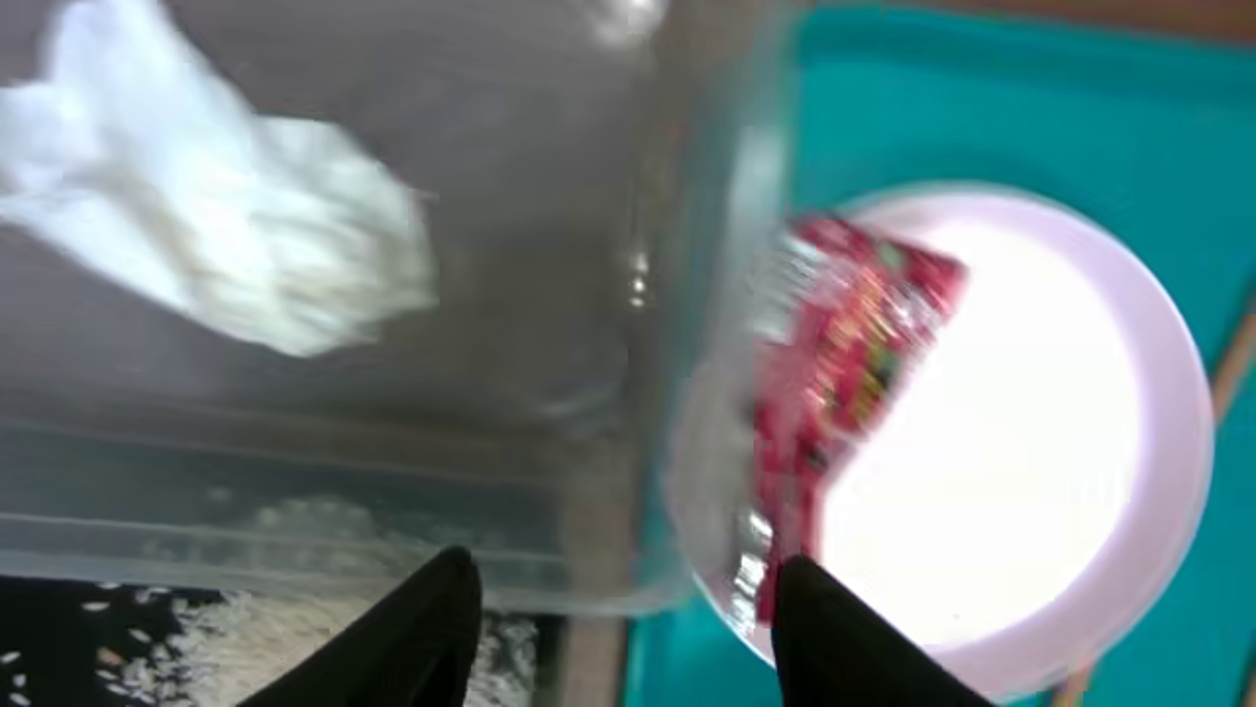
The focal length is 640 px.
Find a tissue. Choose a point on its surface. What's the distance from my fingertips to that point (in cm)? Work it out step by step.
Where the fingertips would meet: at (624, 581), depth ≈ 9.5 cm
Tissue: at (216, 207), depth ≈ 18.2 cm
Forward = object depth − fingertip depth = 18.2 − 9.5 = 8.7 cm
Right of the fingertips ≈ -11.9 cm
Down from the fingertips ≈ -7.7 cm
Total distance = √(forward² + right² + down²) = √(8.7² + (-11.9)² + (-7.7)²) = 16.6 cm
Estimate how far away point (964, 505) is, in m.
0.245
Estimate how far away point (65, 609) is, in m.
0.243
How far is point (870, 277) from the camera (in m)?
0.197
